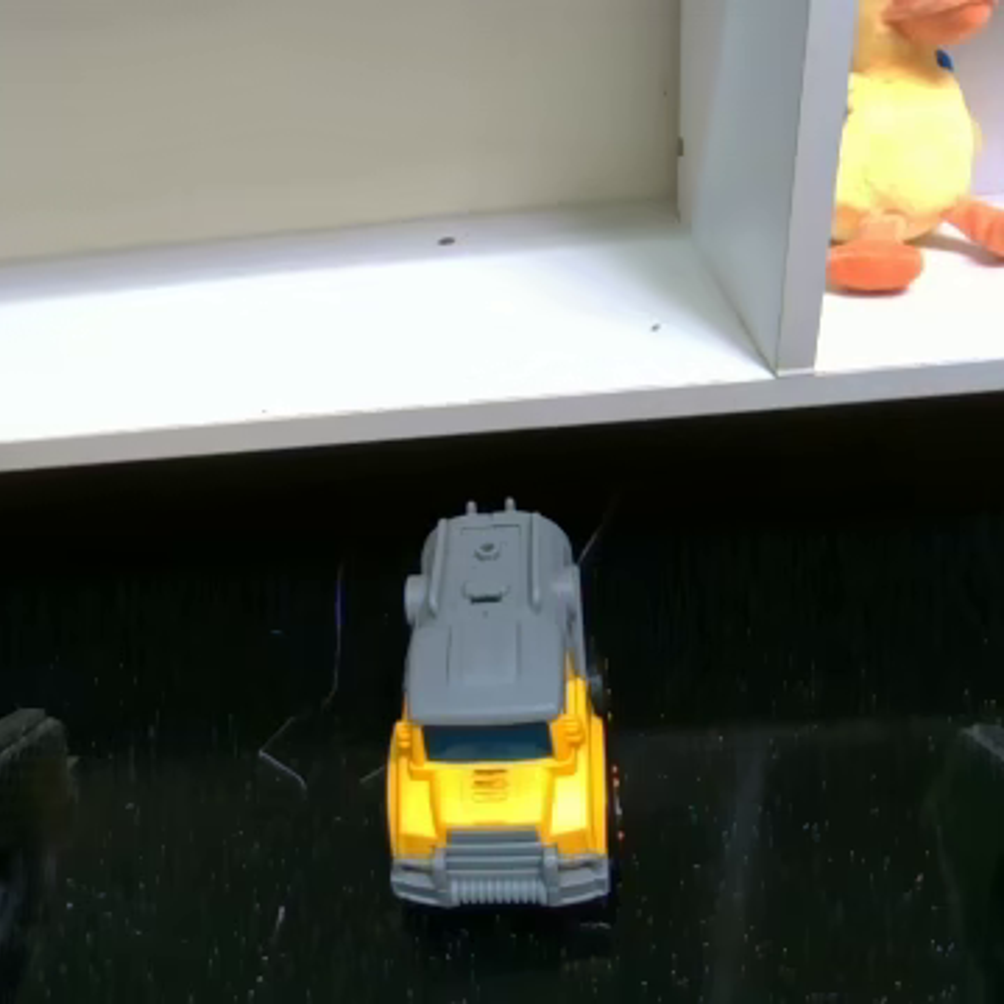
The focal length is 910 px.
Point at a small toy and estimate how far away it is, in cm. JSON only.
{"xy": [503, 832], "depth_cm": 22.2}
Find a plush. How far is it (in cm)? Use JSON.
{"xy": [910, 138], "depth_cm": 32.7}
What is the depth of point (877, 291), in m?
0.327
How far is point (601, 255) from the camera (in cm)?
38.9
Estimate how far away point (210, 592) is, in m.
0.375
